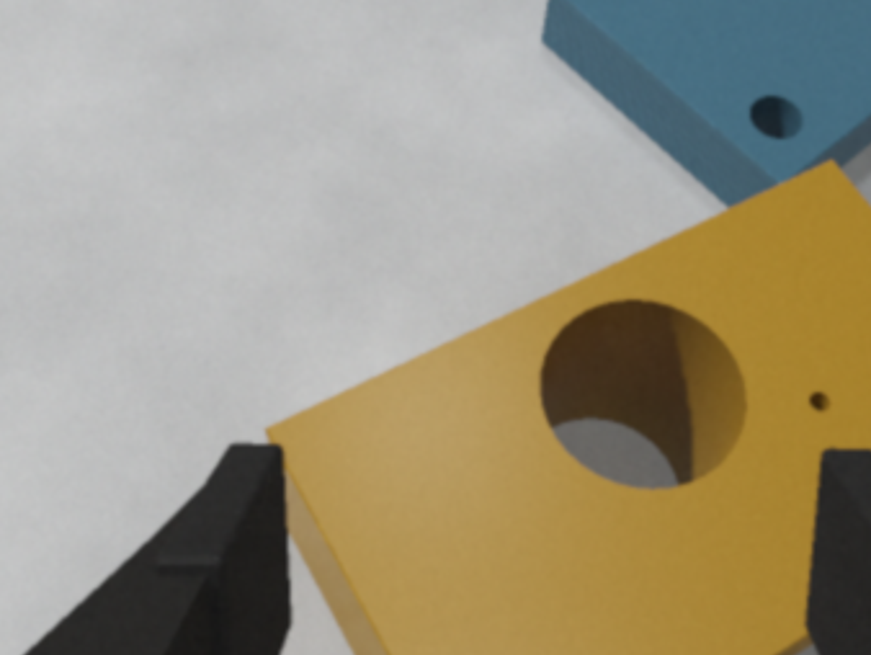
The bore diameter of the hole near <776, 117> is 0.6 inches.
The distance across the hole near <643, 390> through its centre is 1.6 inches.
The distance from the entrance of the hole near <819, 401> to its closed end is 0.2 inches.
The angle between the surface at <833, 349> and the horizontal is 0 degrees.
